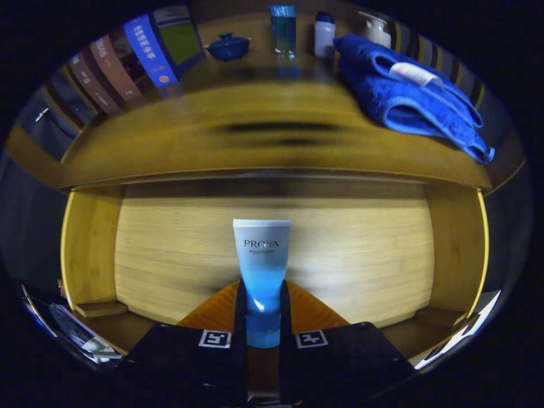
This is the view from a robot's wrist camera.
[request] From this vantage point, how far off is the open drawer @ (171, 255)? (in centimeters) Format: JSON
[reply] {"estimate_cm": 20.0}
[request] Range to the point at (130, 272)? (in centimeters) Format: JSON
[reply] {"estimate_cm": 19.1}
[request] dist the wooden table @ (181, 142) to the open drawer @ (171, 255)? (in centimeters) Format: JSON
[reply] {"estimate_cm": 16.2}
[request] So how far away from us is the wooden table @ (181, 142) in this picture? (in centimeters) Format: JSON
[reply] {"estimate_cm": 11.8}
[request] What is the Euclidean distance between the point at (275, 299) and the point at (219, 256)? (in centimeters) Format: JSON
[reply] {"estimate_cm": 10.4}
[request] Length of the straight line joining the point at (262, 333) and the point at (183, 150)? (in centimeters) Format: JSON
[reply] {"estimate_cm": 16.1}
